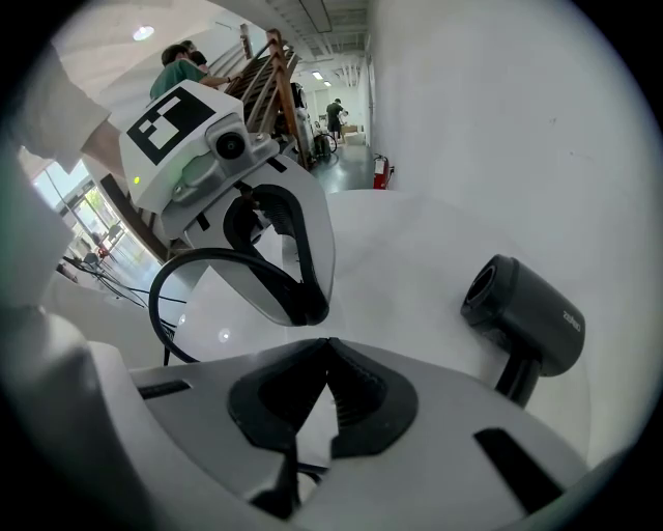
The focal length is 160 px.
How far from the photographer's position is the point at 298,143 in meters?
2.097

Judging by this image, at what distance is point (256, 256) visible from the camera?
10.0 centimetres

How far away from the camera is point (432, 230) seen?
0.207m

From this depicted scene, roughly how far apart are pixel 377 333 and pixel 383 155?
216.7 cm

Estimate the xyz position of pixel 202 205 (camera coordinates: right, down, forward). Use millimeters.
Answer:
(-103, -46, 100)

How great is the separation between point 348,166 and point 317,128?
5.103 ft

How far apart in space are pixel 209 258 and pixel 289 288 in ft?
0.196

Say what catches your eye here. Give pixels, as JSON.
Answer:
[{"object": "black hair dryer", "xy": [526, 313]}]

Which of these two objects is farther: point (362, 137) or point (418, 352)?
point (362, 137)

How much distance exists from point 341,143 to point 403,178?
10.764 feet

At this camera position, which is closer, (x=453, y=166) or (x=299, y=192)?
(x=299, y=192)

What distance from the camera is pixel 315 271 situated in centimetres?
10.5

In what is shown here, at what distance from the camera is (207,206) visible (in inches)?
4.01

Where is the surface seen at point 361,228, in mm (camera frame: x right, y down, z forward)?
(45, -53, 231)

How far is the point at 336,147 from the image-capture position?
10.314 feet

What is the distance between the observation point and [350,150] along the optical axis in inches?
120.44

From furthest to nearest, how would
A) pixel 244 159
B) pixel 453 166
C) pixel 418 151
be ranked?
pixel 418 151 → pixel 453 166 → pixel 244 159

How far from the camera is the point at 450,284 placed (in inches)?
6.06
